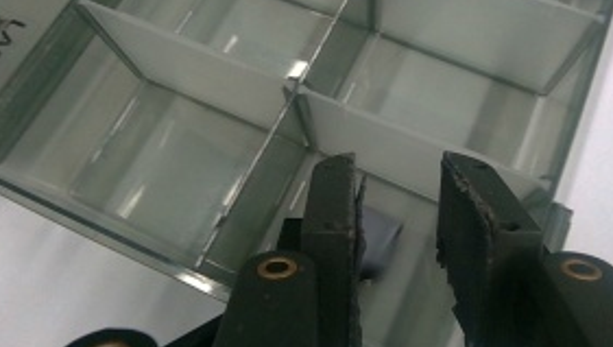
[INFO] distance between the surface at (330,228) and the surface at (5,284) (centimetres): 12.3
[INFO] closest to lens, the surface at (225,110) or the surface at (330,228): surface at (330,228)
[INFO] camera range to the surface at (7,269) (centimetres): 15.3
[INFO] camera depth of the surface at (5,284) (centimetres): 15.1
